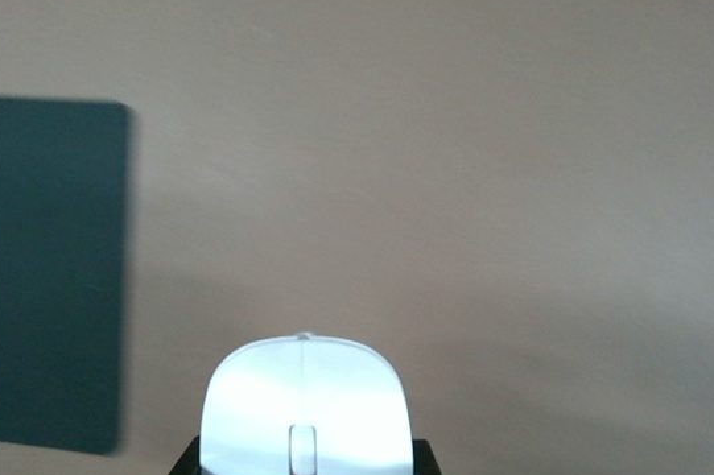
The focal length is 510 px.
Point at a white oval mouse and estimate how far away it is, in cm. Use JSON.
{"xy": [308, 440], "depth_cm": 12.9}
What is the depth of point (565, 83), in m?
0.26
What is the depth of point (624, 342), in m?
0.27
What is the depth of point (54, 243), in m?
0.29
